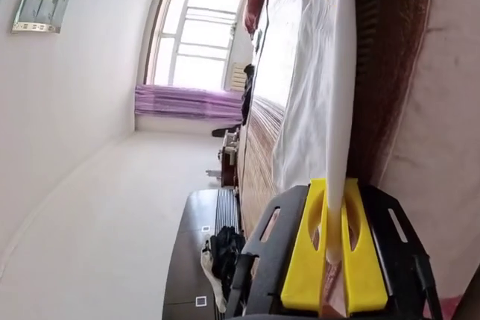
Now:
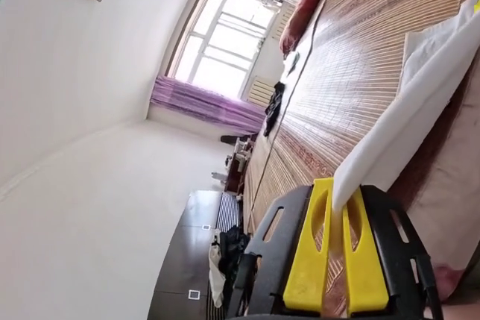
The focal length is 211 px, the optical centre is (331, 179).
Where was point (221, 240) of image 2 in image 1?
[212, 244]
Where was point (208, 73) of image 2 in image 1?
[186, 71]
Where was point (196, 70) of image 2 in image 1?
[174, 71]
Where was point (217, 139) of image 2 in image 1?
[208, 135]
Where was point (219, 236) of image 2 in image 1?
[210, 241]
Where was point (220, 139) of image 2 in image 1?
[212, 133]
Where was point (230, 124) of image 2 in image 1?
[218, 117]
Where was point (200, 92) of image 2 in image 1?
[182, 92]
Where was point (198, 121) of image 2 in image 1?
[186, 121]
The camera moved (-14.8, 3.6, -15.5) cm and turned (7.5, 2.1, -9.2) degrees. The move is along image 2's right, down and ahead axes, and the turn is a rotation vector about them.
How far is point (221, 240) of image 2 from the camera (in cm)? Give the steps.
Same point in image 1: (212, 244)
Lens distortion: too large to triangulate
Estimated depth ≈ 126.3 cm
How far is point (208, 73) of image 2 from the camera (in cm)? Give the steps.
Same point in image 1: (186, 71)
Lens distortion: too large to triangulate
Estimated depth ≈ 438.5 cm
